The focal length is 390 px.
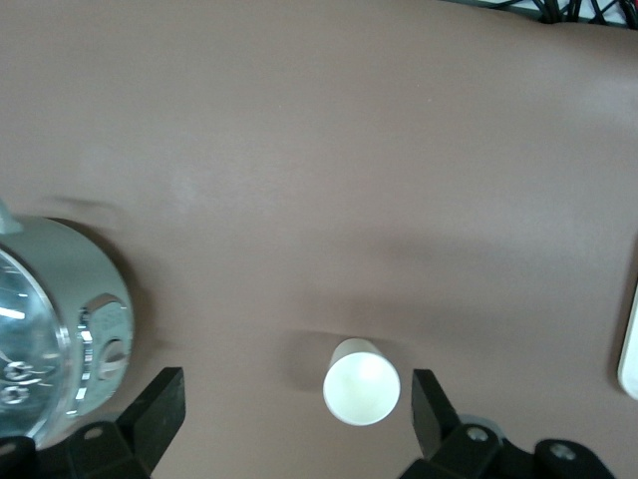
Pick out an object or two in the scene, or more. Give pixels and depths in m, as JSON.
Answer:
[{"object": "cup", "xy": [361, 382], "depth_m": 0.397}]

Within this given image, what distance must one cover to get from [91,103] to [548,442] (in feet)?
1.74

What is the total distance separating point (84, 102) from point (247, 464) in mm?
484

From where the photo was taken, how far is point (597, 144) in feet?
1.51

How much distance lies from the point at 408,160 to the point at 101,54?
0.38 metres

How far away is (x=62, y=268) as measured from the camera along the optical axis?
36.5cm

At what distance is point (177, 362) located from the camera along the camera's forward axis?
47.6cm

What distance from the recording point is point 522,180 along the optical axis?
46.2 cm

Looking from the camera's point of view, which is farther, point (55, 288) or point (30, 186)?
point (30, 186)

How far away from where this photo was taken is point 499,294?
47.1cm

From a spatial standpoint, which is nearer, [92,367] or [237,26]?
[92,367]

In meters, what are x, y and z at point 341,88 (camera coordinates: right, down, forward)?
(0.023, -0.183, 0.453)

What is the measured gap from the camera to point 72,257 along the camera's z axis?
0.39m

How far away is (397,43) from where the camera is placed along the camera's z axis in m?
0.45

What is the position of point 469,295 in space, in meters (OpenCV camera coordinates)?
(0.180, 0.064, 0.471)

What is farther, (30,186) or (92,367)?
(30,186)

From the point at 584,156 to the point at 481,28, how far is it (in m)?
0.20

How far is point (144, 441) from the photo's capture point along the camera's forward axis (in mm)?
119
